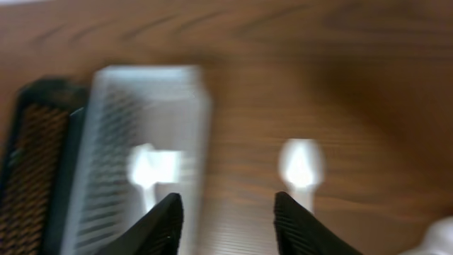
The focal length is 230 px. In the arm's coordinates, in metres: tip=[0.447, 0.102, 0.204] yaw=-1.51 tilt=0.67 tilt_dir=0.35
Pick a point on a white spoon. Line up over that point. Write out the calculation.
White spoon: at (301, 156)
Going straight down, the gripper lands at: (261, 187)
Error right in the image ≈ 0.052 m
Error up in the image ≈ 0.039 m
Image right, in the arm's axes = (cos(yaw), sin(yaw)) = (cos(-1.51), sin(-1.51)) = (0.061, -0.998)
Image up, in the arm's axes = (-sin(yaw), cos(yaw)) = (0.998, 0.061)
Move = error right × image right + error up × image up = 0.052 × (0.061, -0.998) + 0.039 × (0.998, 0.061) = (0.042, -0.050) m
Target = tip + move = (0.447, 0.102) + (0.042, -0.050) = (0.489, 0.052) m
Length of the move = √(0.042² + (-0.050)²) = 0.065 m
Lined up before moving (within 0.02 m)? 0.065 ≥ 0.02, so no
